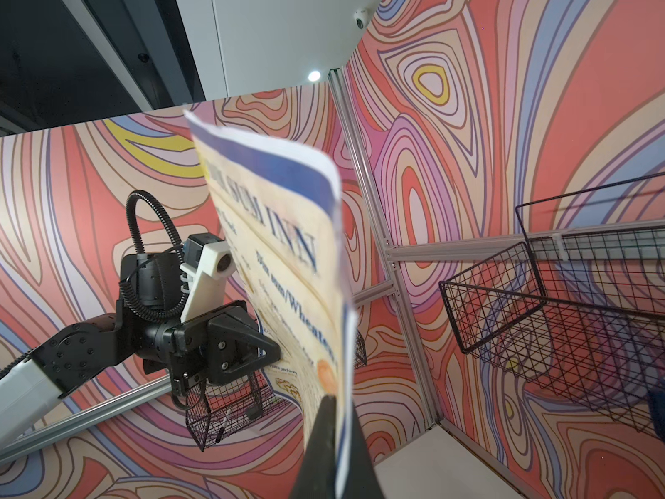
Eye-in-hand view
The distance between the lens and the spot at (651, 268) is 29.9 cm.
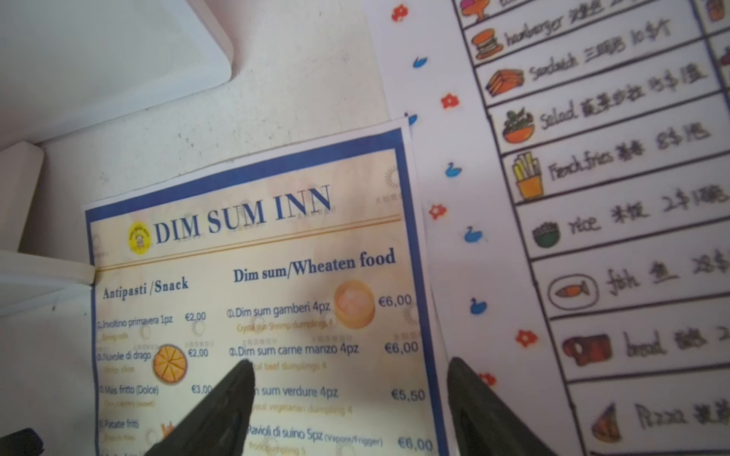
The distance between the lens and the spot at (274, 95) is 13.3 cm.
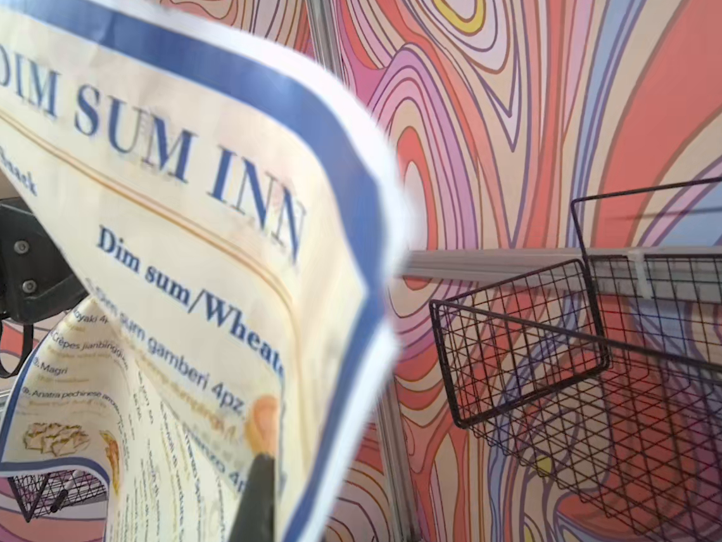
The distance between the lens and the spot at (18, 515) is 57.7 cm.
